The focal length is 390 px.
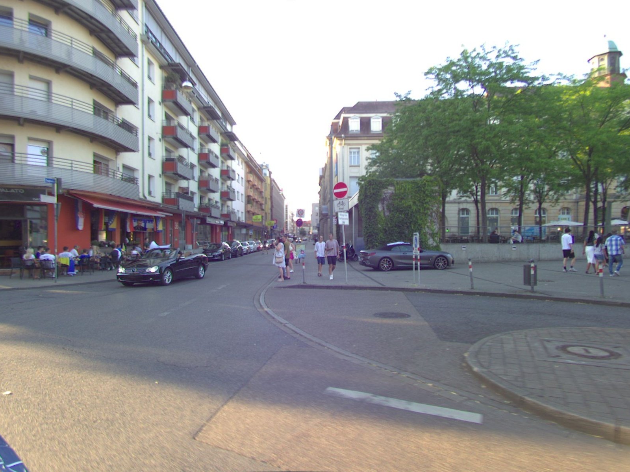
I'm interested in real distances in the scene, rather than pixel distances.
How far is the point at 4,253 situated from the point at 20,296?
9.95 meters

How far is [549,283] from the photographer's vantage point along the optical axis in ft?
45.4

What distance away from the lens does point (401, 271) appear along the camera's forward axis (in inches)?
803

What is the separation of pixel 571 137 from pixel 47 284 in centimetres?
2792

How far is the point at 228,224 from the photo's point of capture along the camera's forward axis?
5045 centimetres

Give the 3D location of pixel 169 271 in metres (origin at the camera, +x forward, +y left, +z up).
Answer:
(13.75, 5.17, -1.22)

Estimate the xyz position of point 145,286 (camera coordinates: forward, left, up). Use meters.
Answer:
(13.86, 6.11, -1.79)

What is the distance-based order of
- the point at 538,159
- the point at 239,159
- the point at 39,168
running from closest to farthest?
the point at 39,168
the point at 538,159
the point at 239,159

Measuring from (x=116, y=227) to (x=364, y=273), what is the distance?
50.0 ft

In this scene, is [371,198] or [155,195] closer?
[371,198]

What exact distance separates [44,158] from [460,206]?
57400 millimetres

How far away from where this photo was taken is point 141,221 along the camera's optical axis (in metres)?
26.4

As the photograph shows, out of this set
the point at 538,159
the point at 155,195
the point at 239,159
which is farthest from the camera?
the point at 239,159

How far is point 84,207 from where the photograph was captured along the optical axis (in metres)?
19.6

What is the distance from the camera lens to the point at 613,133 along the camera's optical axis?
76.4 ft

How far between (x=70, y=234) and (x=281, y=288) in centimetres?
1261

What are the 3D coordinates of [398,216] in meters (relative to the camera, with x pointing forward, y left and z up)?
(23.43, -4.90, 1.11)

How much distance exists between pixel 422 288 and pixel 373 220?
1097cm

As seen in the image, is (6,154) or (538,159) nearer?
(6,154)

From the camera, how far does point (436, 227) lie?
23.5 m

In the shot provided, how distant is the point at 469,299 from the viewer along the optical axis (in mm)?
10942

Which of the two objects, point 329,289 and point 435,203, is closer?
point 329,289

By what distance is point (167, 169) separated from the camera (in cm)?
3061
